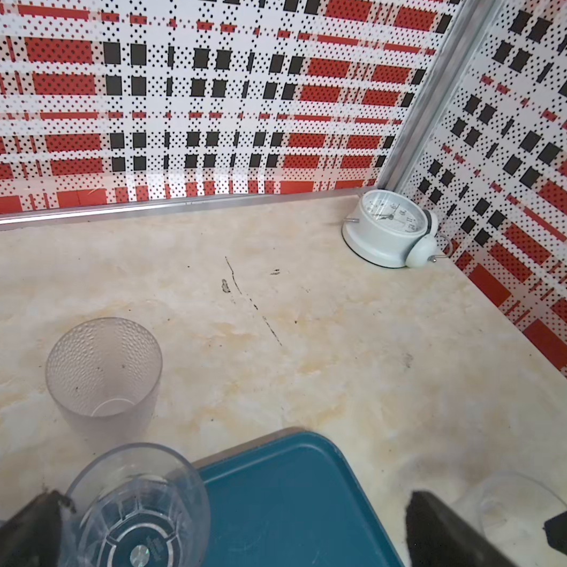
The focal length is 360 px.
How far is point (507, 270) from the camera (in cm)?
56.7
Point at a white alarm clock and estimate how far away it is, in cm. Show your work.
Pixel: (388, 229)
Endpoints: (353, 211), (434, 254)
Size in pixels = sqrt((434 - 353)^2 + (254 - 211)^2) = 92 px
Physical size: about 12.5 cm
Depth = focal length * physical size / size in pixels = 360 * 12.5 / 92 = 48.9 cm
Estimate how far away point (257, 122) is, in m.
0.555
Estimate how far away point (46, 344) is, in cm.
36.3
